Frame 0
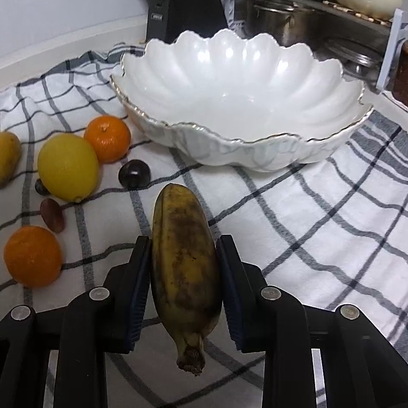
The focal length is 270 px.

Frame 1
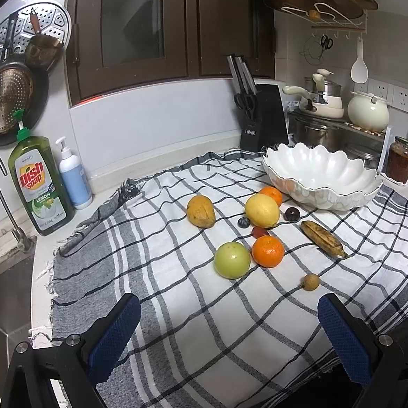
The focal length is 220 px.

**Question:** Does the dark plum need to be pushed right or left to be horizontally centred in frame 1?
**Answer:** Left.

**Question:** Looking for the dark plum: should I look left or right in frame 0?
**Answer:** Left.

